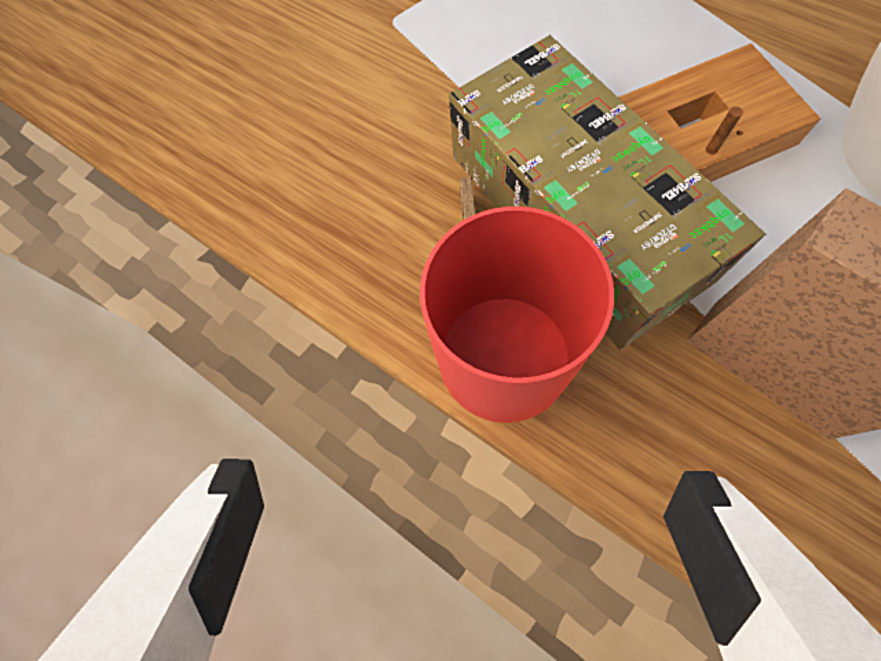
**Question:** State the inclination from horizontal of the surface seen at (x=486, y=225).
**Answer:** 90 degrees.

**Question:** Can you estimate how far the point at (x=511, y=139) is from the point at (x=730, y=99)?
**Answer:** 205 millimetres.

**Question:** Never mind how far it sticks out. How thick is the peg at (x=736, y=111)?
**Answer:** 9 millimetres.

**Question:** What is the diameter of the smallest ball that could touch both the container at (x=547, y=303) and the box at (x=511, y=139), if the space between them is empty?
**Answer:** 23 millimetres.

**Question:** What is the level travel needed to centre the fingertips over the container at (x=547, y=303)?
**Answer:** 111 millimetres.

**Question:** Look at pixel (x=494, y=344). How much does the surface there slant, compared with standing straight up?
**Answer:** 90 degrees.

